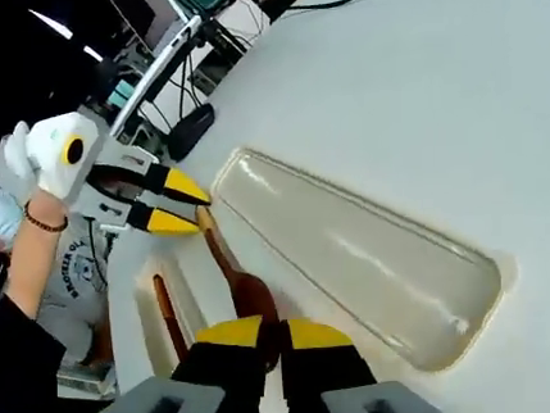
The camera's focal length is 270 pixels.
**Question:** I need the width of the empty tray. (in inches) Number only.
**Answer:** 2.1

**Question:** Determine the distance from the chopsticks @ (167,318) to the wooden spoon @ (254,302). (in inches) Number only.
**Answer:** 4.2

**Question:** What's the camera's distance to the chopsticks? (in inches) Number only.
**Answer:** 7.7

